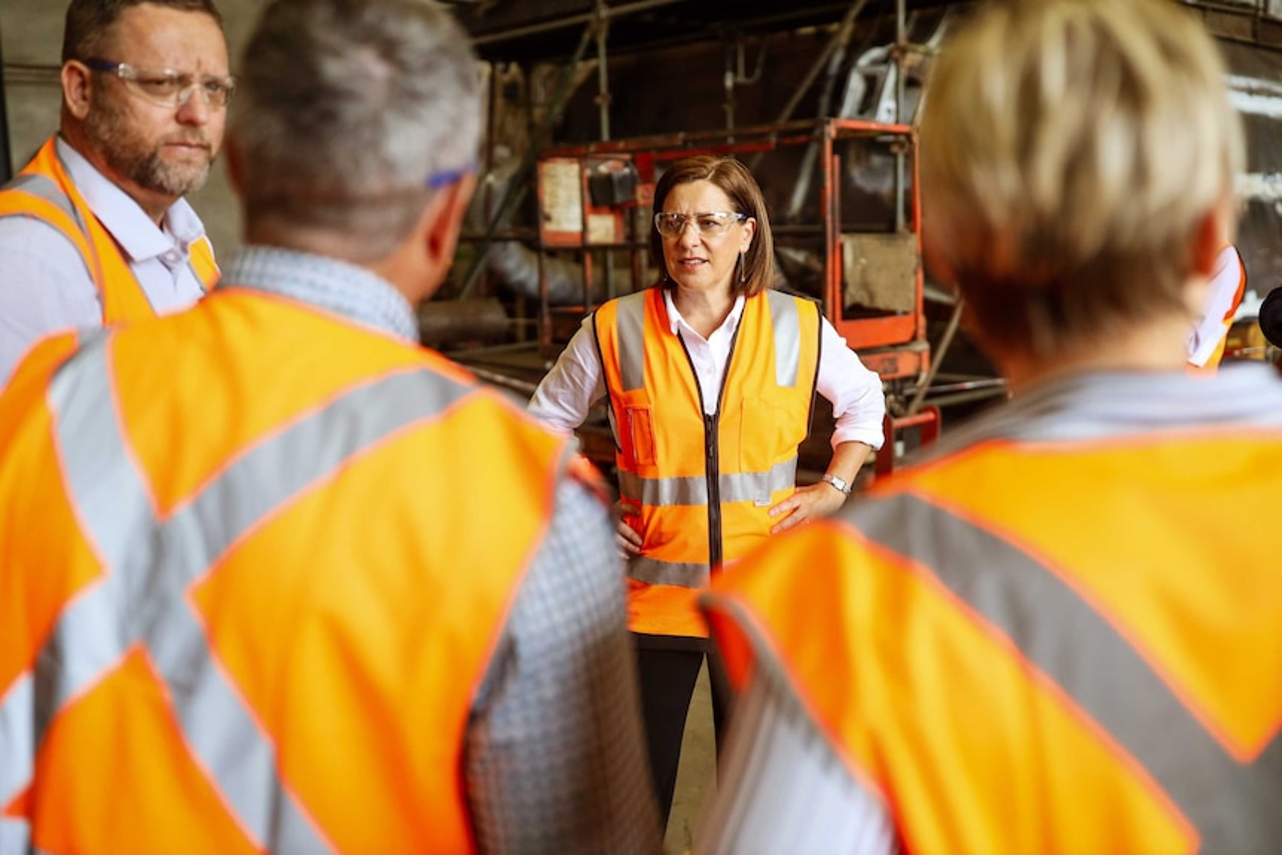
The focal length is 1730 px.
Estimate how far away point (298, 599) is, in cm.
160.6
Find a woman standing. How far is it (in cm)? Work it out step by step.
Location: (708, 420)
Endpoints: (664, 817), (730, 161)
Span in pixels = √((730 − 664)² + (817 − 161)²) = 659 px
Actual span ≈ 106.4 cm
Depth = focal length × actual span ÷ span in pixels = 1730 × 106.4 ÷ 659 = 279.3 cm
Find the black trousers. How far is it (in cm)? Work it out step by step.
Location: (674, 704)
Endpoints: (664, 826), (678, 640)
Span in pixels = √((678 − 664)² + (826 − 640)²) = 187 px
Actual span ≈ 29.2 cm
Depth = focal length × actual span ÷ span in pixels = 1730 × 29.2 ÷ 187 = 270.1 cm
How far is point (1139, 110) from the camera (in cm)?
153.6
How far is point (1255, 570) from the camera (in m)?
1.514
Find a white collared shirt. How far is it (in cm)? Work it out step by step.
Location: (710, 369)
Endpoints: (549, 372), (879, 384)
Span in pixels = √((879 − 549)² + (384 − 372)²) = 330 px
Actual span ≈ 55.2 cm
Depth = focal length × actual span ÷ span in pixels = 1730 × 55.2 ÷ 330 = 289.4 cm
